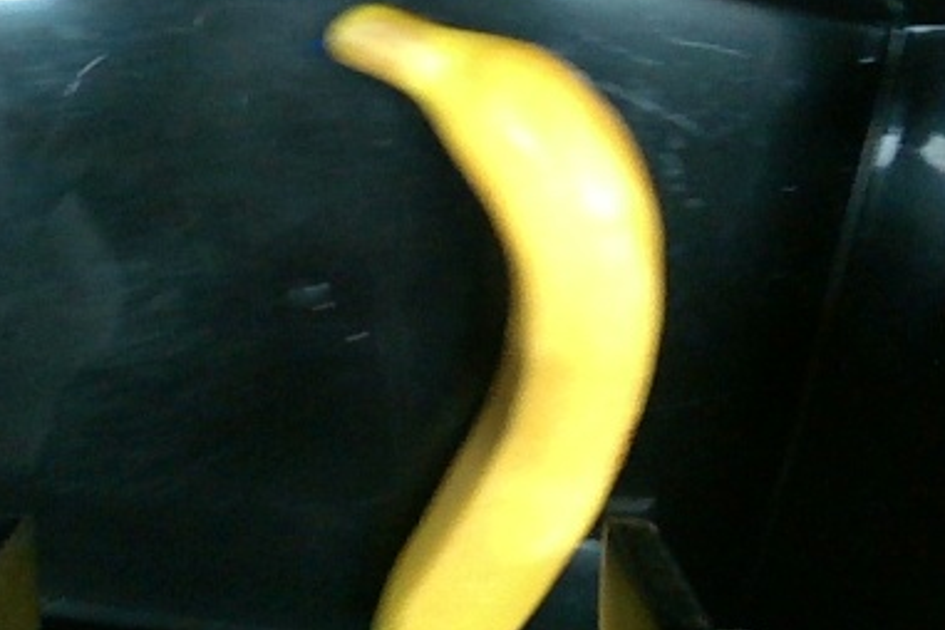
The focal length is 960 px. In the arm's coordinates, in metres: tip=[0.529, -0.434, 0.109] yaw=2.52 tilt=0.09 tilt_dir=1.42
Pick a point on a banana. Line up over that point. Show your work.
Banana: at (551, 350)
Where the gripper would land: (327, 361)
Offset right in the image: about 0.055 m
Offset up in the image: about 0.014 m
Image right, in the arm's axes = (cos(yaw), sin(yaw)) = (cos(2.52), sin(2.52)) = (-0.813, 0.582)
Image up, in the arm's axes = (-sin(yaw), cos(yaw)) = (-0.582, -0.813)
Move = offset right * image right + offset up * image up = 0.055 * (-0.813, 0.582) + 0.014 * (-0.582, -0.813) = (-0.053, 0.021) m
New position = tip + move = (0.529, -0.434) + (-0.053, 0.021) = (0.476, -0.413) m
Distance to move = sqrt((-0.053)^2 + 0.021^2) = 0.057 m
Lined up before moving (within 0.02 m)? 0.057 >= 0.02, so no
